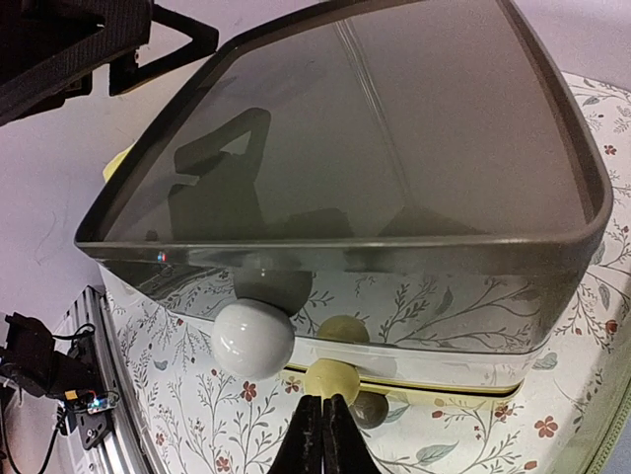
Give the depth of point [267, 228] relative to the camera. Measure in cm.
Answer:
It's about 9.2 cm away.
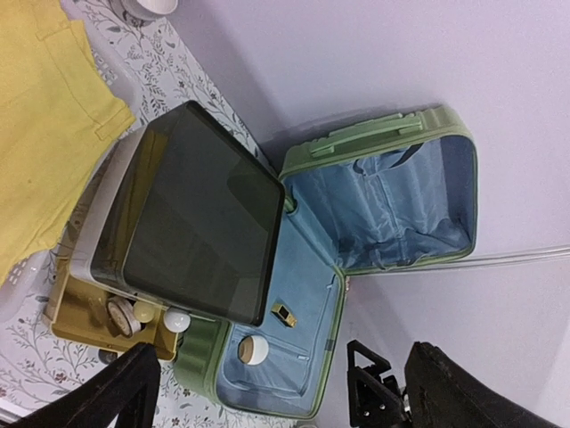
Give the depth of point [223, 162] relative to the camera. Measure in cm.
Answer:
It's about 33.6 cm away.
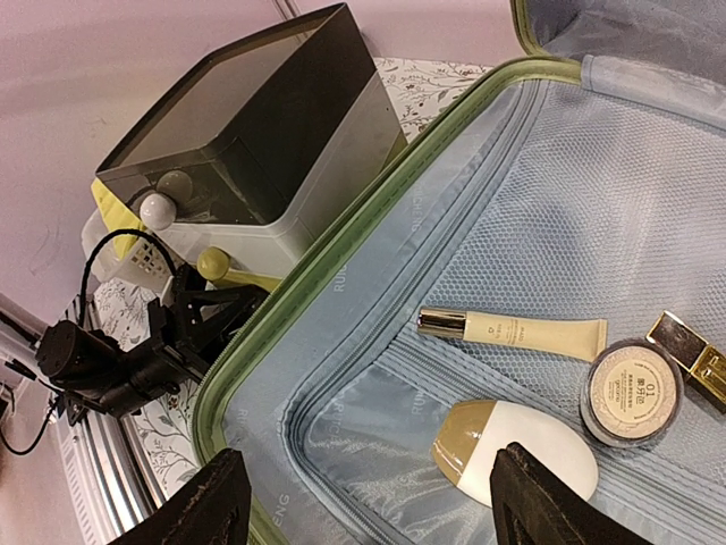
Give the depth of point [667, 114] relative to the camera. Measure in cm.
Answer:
It's about 22.0 cm away.
